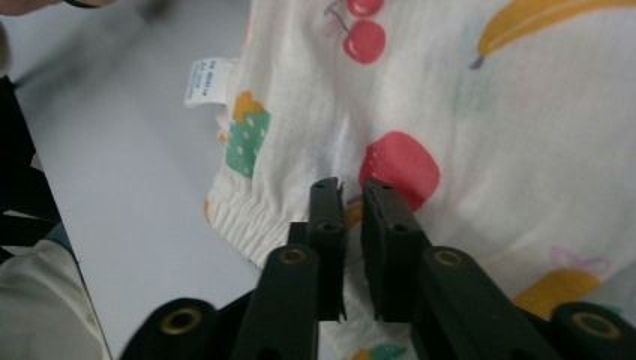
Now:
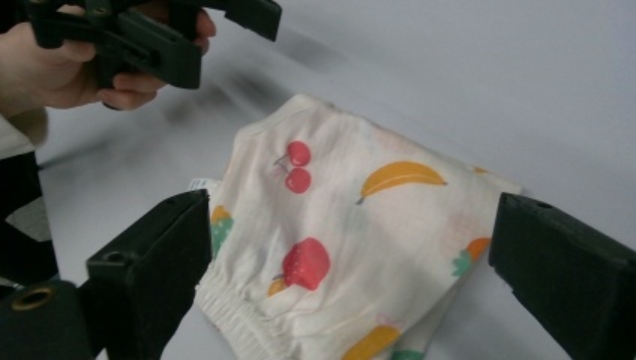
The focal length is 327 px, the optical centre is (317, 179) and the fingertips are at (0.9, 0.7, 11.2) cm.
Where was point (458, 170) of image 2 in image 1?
out of view
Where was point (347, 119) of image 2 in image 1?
out of view
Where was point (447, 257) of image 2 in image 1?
out of view
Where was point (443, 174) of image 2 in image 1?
out of view
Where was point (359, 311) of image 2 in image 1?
[507, 243]
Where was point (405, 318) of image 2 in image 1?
[611, 255]
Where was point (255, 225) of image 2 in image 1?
[308, 118]
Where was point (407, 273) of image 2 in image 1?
[599, 176]
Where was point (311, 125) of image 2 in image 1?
out of view
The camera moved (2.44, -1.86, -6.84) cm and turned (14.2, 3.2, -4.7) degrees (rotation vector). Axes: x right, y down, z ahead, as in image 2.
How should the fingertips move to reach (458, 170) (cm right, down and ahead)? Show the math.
Match in image 1: out of view, so can't triangulate
Depth by eye ≈ 17.0 cm
Right of the camera = (x - centre x) · depth / focal length = (458 - 317) · 17.0 / 327 = 7.3 cm
Down from the camera = (y - centre y) · depth / focal length = (170 - 179) · 17.0 / 327 = -0.5 cm
Offset = (right, down, depth) - fingertips = (7.3, -0.5, 17.0) - (0.9, 0.7, 11.2) = (6.4, -1.2, 5.8) cm
Is that point where the fingertips would close? no
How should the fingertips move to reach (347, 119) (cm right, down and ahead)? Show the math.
Match in image 1: out of view, so can't triangulate
Depth by eye ≈ 20.1 cm
Right of the camera = (x - centre x) · depth / focal length = (347 - 317) · 20.1 / 327 = 1.8 cm
Down from the camera = (y - centre y) · depth / focal length = (119 - 179) · 20.1 / 327 = -3.7 cm
Offset = (right, down, depth) - fingertips = (1.8, -3.7, 20.1) - (0.9, 0.7, 11.2) = (0.9, -4.4, 8.9) cm
Is that point where the fingertips would close? no
